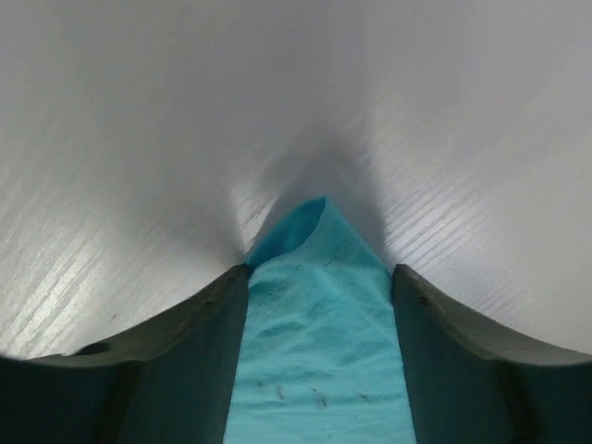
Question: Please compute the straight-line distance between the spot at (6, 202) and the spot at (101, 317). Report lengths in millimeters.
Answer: 56 millimeters

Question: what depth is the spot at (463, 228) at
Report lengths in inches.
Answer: 6.0 inches

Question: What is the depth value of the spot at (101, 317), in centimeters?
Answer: 15.9 centimeters

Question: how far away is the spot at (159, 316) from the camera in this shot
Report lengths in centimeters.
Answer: 9.7 centimeters

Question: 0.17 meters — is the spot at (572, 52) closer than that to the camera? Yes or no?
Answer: Yes

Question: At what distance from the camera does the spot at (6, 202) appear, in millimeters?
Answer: 127 millimeters

